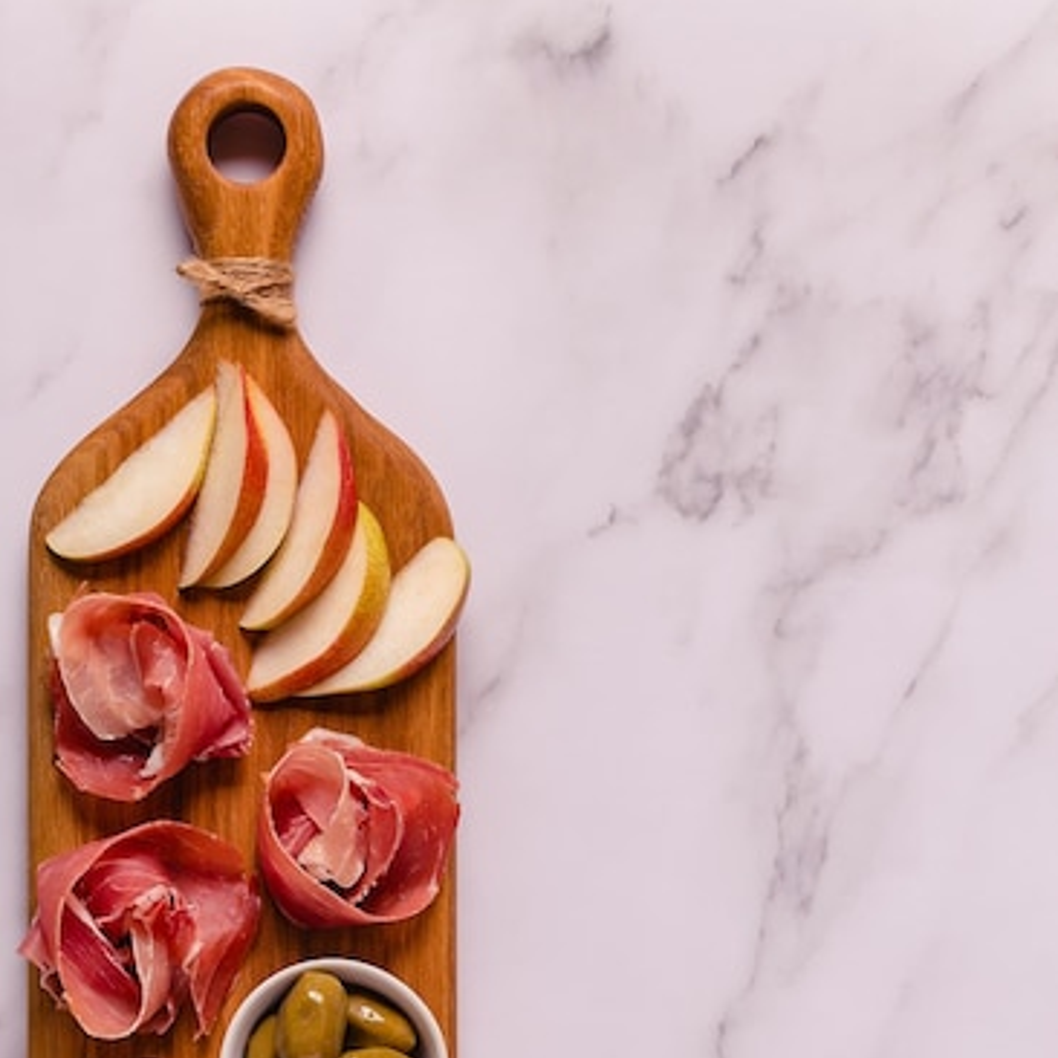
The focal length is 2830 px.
4cm of clearance, enough for the prosciutto slice at pixel (143, 929)? no
1cm of clearance, enough for the apple slice at pixel (310, 530)? no
How long is the apple slice at pixel (310, 530), measured along its longest visible side? Answer in a sentence. I'd guess 8.1cm.
What is the distance between the camera and the apple slice at pixel (310, 530)? Answer in a sentence. Its depth is about 99.7cm.
